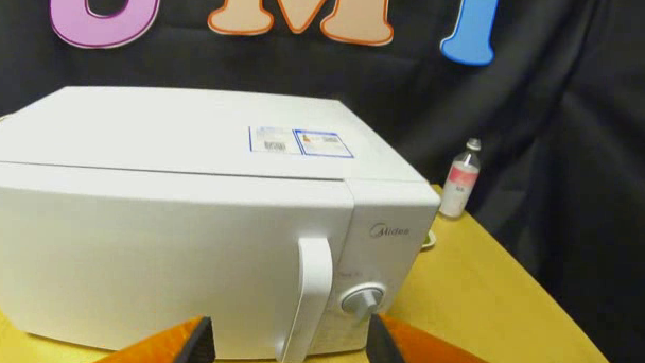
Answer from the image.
From the camera's point of view, is the spot at pixel (423,294) more than 100 centimetres away?
a) No b) Yes
a
What's the depth to the spot at pixel (544,344)?
a) 20.9 centimetres b) 12.9 centimetres c) 8.0 centimetres d) 33.9 centimetres
d
Find the distance between the spot at pixel (40,221) and the camera.
a) 17.0 centimetres b) 8.6 centimetres
a
Check which of the spot at pixel (257,6) and the spot at pixel (391,344) is farther from the camera.
a) the spot at pixel (257,6) b) the spot at pixel (391,344)
a
What's the camera's distance to the spot at pixel (281,10)?
a) 52.2 centimetres b) 99.5 centimetres c) 189.7 centimetres
a
Depth of the spot at pixel (395,273) from the viewer?
a) 17.1 centimetres b) 26.0 centimetres
b
Report the point-to-point distance between the spot at pixel (544,344) and the spot at pixel (423,294).
a) 10.0 centimetres b) 20.8 centimetres
b
